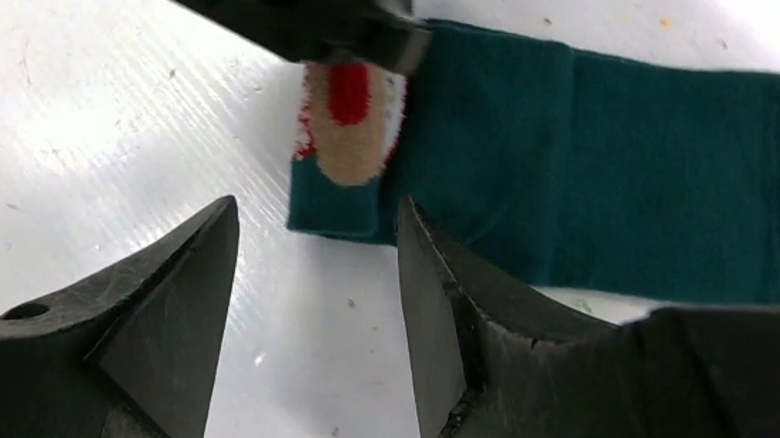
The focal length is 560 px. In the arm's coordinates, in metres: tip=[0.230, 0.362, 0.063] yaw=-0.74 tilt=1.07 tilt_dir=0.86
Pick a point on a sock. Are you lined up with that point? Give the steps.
Sock: pixel (585, 169)
Where the gripper would land if lowered straight down: (328, 222)
Offset right in the image ≈ 0.090 m
Offset up in the image ≈ 0.019 m
Image right, in the arm's axes = (cos(yaw), sin(yaw)) = (cos(-0.74), sin(-0.74)) = (0.738, -0.674)
Image up, in the arm's axes = (-sin(yaw), cos(yaw)) = (0.674, 0.738)
Move = offset right × image right + offset up × image up = 0.090 × (0.738, -0.674) + 0.019 × (0.674, 0.738) = (0.079, -0.047) m
Goal = tip + move = (0.230, 0.362) + (0.079, -0.047) = (0.309, 0.315) m
Length of the move = √(0.079² + (-0.047)²) = 0.092 m
Lined up (within 0.02 m)? 0.092 ≥ 0.02, so no
